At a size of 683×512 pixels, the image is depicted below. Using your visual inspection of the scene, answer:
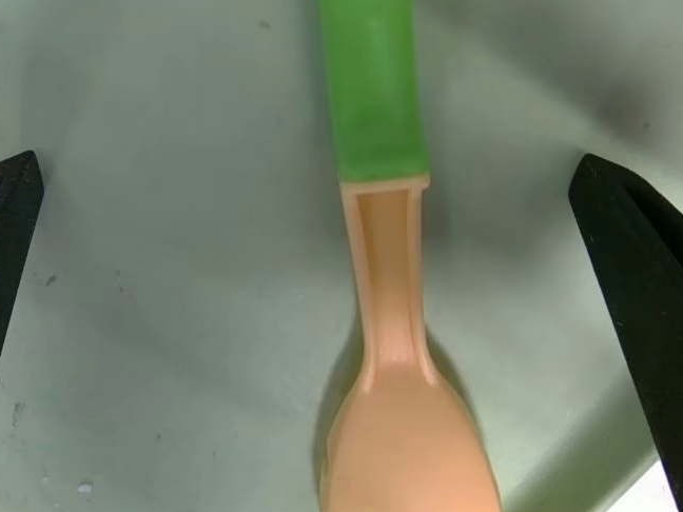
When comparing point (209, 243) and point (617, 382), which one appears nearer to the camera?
point (209, 243)

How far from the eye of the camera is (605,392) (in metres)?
0.146

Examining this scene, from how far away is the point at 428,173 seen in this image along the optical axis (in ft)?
0.380

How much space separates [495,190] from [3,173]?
3.37 inches

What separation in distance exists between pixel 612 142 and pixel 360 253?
4.8 centimetres

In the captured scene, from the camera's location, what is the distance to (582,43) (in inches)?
4.65

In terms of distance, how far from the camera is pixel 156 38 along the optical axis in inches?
4.31

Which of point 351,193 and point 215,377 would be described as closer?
point 351,193

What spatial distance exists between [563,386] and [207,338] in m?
0.071

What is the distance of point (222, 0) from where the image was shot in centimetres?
10.8

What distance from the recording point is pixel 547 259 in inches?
5.25

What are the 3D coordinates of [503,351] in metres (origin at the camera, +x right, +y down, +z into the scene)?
(0.031, 0.018, 0.140)

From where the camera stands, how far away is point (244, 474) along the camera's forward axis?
0.480 feet

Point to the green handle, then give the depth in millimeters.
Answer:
(373, 42), 106 millimeters

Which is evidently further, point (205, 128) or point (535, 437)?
point (535, 437)

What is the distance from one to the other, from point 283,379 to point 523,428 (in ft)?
0.165

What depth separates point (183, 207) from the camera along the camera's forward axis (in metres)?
0.122

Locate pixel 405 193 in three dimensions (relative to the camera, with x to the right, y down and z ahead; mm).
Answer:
(10, -11, 116)
